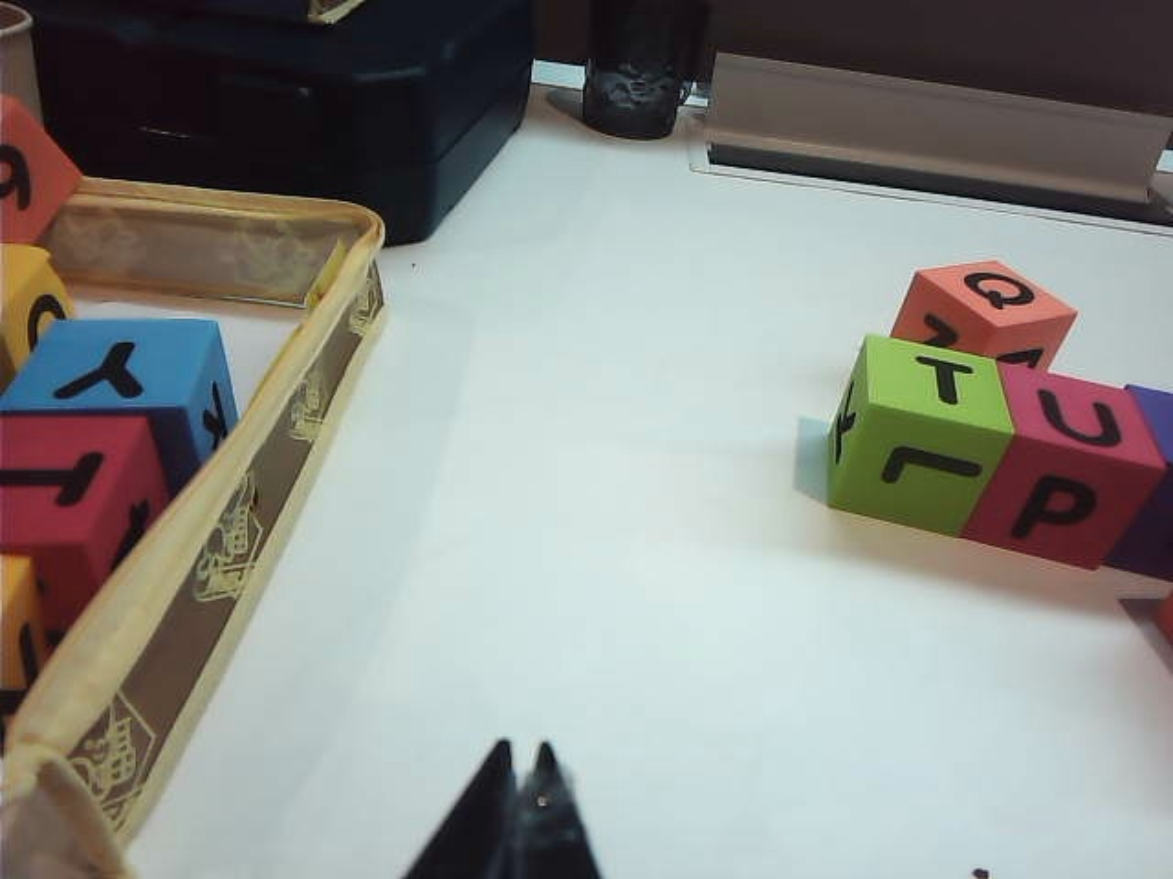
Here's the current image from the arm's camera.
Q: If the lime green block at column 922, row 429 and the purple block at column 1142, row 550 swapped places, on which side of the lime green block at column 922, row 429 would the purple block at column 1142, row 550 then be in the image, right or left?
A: left
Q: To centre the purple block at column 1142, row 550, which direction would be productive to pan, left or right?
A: right
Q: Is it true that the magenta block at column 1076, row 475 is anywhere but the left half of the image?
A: yes
